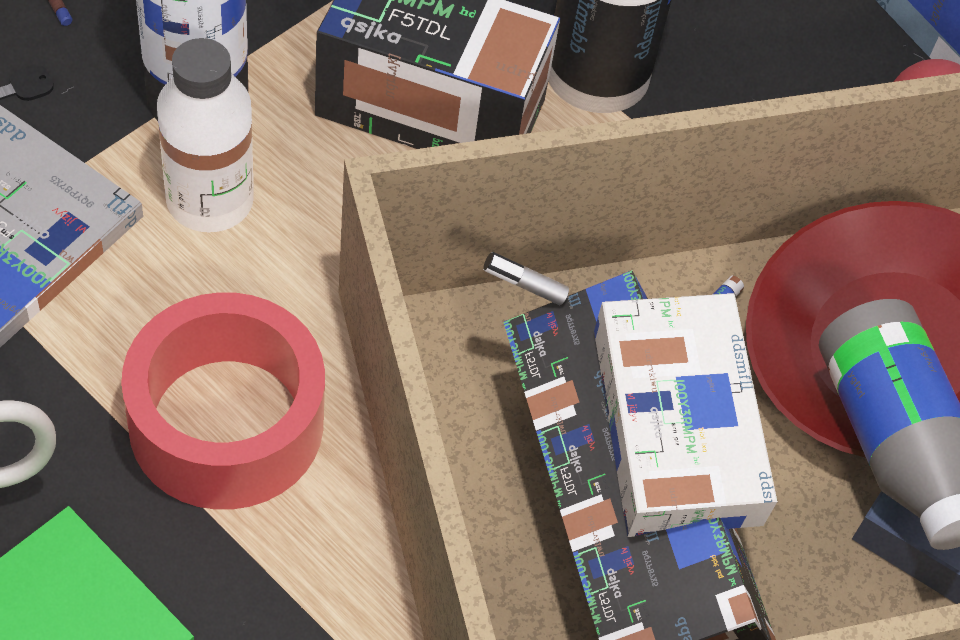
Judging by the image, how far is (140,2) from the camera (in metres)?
0.956

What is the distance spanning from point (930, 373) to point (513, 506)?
22.1 cm

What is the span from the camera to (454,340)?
0.966m

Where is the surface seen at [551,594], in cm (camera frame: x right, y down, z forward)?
(3.6, 13.9, 89.0)

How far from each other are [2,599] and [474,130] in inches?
14.43

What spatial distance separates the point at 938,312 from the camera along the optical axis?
3.157ft

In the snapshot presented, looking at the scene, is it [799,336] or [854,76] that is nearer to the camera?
[799,336]

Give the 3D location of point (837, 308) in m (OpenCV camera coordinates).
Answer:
(0.197, -0.006, 0.973)

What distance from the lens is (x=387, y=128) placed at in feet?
3.386

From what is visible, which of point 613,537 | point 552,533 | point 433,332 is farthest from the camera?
point 433,332

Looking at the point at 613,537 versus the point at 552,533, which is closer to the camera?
the point at 613,537

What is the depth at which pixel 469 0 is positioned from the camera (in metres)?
1.006

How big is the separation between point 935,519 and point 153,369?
1.296ft

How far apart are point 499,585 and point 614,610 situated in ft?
0.310

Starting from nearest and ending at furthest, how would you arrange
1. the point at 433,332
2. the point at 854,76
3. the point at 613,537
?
the point at 613,537 → the point at 433,332 → the point at 854,76

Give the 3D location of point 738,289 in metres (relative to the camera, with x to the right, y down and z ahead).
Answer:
(0.145, -0.017, 0.992)

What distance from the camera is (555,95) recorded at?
1072 mm

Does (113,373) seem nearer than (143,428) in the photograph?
No

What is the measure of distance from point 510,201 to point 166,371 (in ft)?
0.660

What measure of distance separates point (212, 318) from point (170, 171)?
0.098 m

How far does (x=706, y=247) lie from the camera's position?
1015 millimetres

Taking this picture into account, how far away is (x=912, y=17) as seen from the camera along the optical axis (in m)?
1.114

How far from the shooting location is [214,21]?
0.954m
